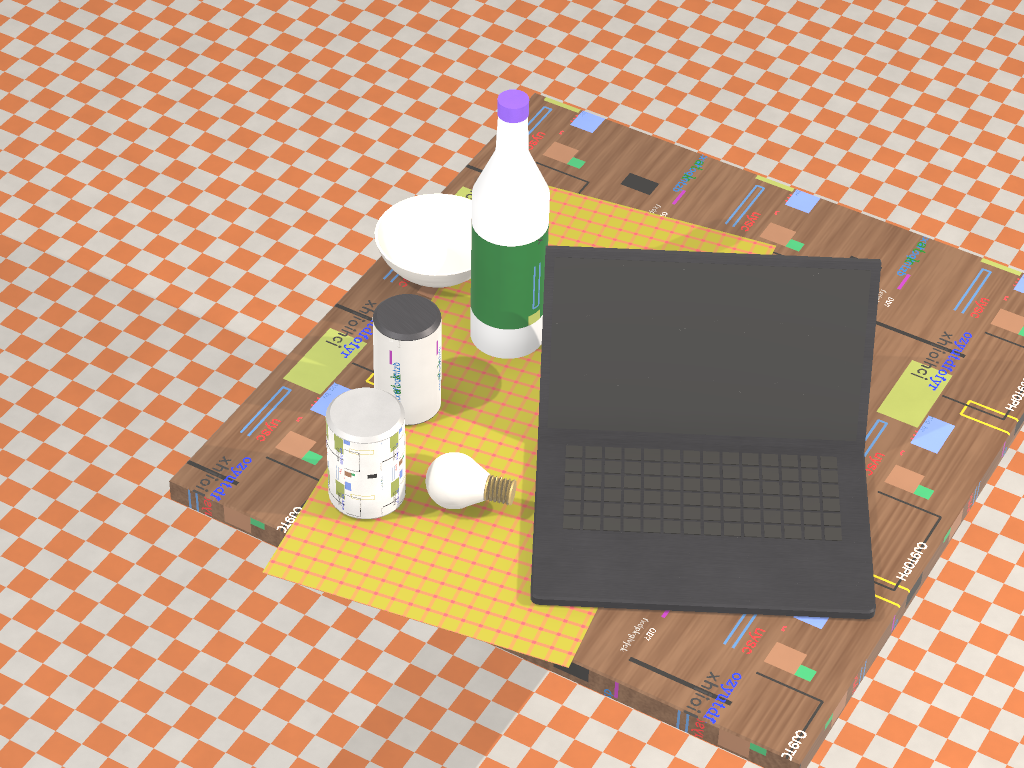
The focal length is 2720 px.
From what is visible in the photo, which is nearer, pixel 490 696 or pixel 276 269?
pixel 490 696

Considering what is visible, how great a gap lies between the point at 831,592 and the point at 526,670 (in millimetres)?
813

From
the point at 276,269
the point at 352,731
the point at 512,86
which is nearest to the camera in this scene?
the point at 352,731

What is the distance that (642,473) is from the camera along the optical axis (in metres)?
2.626

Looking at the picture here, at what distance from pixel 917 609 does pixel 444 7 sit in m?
1.376

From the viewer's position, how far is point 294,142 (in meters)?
3.988

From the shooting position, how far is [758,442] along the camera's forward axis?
2.655 meters

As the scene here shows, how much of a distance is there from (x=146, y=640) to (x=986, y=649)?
1.018 meters

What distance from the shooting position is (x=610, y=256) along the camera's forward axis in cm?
258.7

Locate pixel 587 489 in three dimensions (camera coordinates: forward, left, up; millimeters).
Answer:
(2607, -72, -101)

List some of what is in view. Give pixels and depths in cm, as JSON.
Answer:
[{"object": "bowl", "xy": [428, 239], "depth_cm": 287.7}, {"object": "laptop", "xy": [705, 432], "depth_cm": 265.2}]

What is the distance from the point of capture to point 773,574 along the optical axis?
2534mm

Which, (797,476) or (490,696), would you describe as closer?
(797,476)

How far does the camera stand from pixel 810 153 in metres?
3.994

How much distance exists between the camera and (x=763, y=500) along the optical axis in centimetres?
260.1

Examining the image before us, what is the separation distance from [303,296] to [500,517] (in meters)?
1.207

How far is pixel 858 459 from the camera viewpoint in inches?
104.15

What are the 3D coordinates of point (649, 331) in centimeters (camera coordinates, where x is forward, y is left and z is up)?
(261.4, -13.2, 5.0)
